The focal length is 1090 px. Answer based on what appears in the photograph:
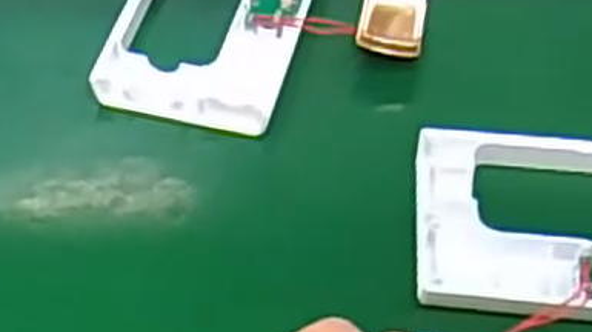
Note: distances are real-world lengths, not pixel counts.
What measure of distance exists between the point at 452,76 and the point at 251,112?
0.295ft

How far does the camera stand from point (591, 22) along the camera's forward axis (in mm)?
438

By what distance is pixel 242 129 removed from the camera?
15.33 inches

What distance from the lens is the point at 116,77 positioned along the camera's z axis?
396 mm

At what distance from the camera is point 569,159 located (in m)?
0.373

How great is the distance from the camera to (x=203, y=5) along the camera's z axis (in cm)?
42.6

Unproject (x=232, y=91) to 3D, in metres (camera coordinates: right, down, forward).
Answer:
(-0.023, -0.027, 0.393)

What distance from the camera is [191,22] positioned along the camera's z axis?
41.9 cm

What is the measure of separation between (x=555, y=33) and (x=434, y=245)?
0.128 m

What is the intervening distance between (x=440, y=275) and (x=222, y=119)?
9.9cm

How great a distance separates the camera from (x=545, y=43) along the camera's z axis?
437 mm

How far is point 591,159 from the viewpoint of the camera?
1.218ft

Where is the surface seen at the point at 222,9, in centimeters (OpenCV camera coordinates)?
(-2.9, -6.1, 42.1)

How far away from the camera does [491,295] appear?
33.8 cm

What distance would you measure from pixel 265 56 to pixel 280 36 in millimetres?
12

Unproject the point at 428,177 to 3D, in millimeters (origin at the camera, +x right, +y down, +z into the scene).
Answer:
(44, 4, 375)

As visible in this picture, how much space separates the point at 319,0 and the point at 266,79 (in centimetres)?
5.6
